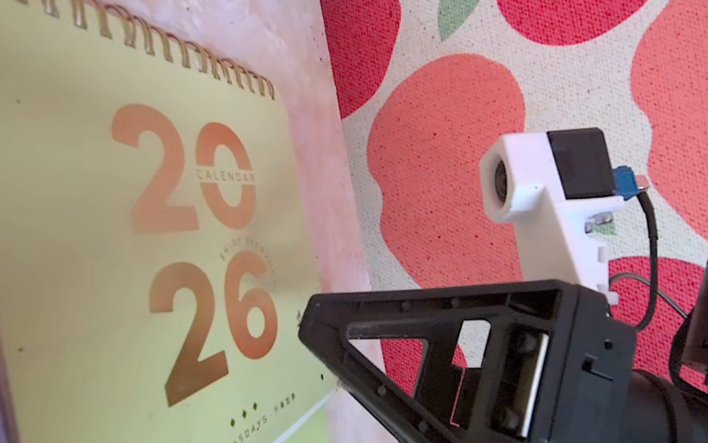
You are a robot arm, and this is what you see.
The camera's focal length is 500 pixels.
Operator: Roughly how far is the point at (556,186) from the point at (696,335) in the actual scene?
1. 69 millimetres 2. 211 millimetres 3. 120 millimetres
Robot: 1
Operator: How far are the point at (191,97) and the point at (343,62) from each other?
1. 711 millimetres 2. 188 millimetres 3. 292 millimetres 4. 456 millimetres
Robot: 3
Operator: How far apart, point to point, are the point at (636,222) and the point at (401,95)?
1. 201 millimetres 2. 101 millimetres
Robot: 1
